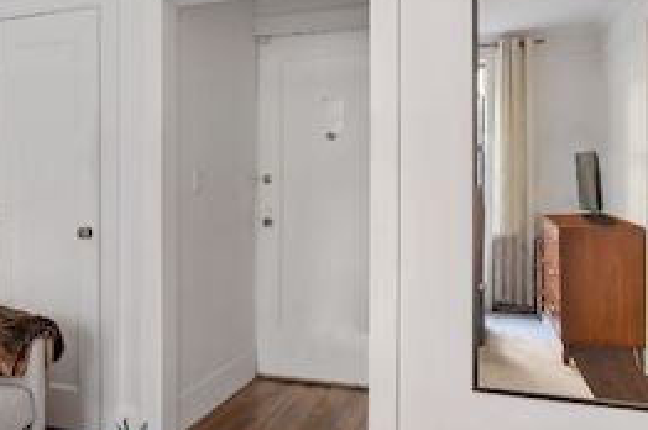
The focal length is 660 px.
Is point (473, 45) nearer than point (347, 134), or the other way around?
point (473, 45)

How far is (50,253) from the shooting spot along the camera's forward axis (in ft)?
10.7

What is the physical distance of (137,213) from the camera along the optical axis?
3.10 metres

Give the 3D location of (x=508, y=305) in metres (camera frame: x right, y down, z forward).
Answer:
(0.68, 0.34, 2.74)

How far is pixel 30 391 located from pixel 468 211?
188cm

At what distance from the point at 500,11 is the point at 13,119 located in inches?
94.1

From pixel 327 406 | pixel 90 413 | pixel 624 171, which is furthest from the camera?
pixel 327 406

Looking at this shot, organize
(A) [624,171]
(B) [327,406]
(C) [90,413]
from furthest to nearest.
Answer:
1. (B) [327,406]
2. (C) [90,413]
3. (A) [624,171]

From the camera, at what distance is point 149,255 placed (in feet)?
10.1

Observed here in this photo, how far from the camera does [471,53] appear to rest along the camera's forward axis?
2682 mm

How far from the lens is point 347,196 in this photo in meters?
4.17

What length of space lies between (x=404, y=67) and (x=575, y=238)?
3.03 ft

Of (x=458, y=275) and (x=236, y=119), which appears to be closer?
(x=458, y=275)

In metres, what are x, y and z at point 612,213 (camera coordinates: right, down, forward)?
(1.02, -0.01, 2.65)

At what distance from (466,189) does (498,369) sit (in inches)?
27.7

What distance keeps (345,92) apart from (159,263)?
5.60ft

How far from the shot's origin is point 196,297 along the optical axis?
11.5ft

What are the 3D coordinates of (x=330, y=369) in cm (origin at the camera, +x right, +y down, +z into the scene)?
(0, 96, 423)

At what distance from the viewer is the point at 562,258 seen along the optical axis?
274 cm

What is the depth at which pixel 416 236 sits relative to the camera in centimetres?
277

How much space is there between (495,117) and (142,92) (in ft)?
5.18

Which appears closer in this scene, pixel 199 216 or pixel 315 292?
pixel 199 216

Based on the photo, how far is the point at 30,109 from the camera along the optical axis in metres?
3.23
